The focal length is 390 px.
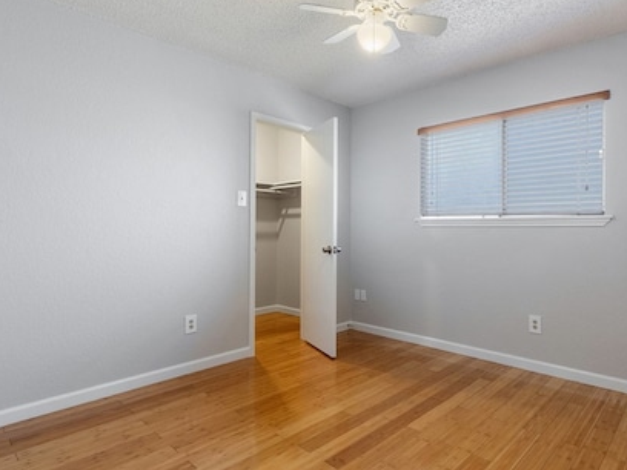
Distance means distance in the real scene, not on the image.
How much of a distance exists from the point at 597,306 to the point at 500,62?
1.92m

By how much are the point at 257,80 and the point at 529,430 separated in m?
3.14

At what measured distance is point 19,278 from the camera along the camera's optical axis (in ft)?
7.63

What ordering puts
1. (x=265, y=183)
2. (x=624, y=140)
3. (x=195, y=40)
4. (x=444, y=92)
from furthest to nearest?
(x=265, y=183) > (x=444, y=92) > (x=195, y=40) > (x=624, y=140)

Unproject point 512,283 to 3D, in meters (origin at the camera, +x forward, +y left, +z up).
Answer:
(2.89, -1.54, -0.37)

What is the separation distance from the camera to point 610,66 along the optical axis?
2.40m

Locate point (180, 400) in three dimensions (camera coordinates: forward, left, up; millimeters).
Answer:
(2534, 803, -1017)

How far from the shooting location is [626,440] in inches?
72.6

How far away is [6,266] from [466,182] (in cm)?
316

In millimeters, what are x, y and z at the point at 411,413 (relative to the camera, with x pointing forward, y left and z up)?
(2235, -573, -1028)

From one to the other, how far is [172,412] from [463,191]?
105 inches

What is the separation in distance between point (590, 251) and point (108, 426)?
3.11 metres

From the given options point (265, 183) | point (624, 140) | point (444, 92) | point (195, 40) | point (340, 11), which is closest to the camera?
point (340, 11)

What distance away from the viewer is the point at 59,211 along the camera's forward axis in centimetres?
244

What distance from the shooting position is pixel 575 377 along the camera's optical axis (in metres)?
2.58

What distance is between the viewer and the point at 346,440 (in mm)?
1975

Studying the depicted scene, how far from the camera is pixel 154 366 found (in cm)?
282

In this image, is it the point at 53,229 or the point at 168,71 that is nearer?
the point at 53,229

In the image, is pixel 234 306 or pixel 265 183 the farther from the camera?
pixel 265 183

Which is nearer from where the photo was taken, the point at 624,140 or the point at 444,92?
the point at 624,140

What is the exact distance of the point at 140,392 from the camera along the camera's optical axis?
2667 mm

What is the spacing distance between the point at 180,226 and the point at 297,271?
83.9 inches

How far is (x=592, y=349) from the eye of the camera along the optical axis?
8.20 feet
